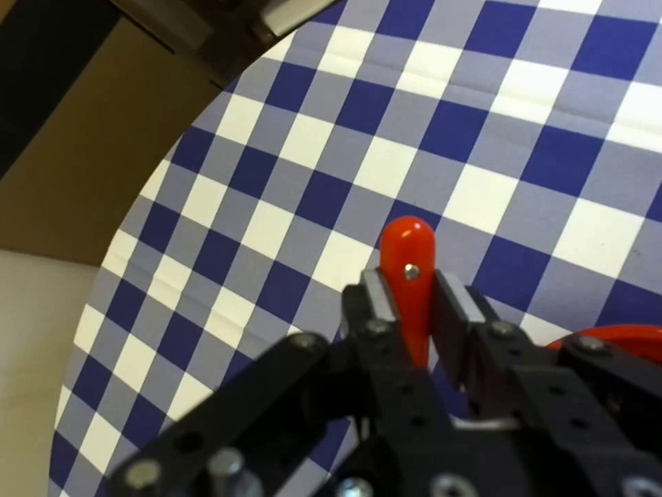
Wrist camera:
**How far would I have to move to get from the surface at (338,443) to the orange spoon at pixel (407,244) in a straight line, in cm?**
I'd say 29.6cm.

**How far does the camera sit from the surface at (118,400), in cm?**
Depth: 51.5cm.

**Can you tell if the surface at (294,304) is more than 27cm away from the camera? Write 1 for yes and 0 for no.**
1

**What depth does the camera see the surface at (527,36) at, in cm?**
Around 40.1cm.

